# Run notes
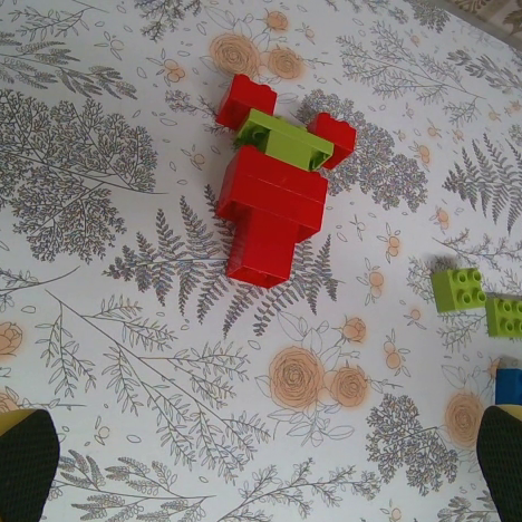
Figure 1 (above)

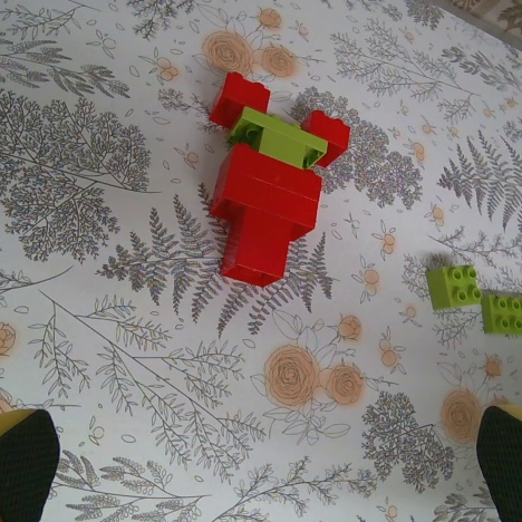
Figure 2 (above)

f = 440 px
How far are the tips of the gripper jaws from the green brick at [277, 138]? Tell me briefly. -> I estimate 23cm.
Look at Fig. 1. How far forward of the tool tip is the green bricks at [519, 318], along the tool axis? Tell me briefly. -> I'd say 24cm.
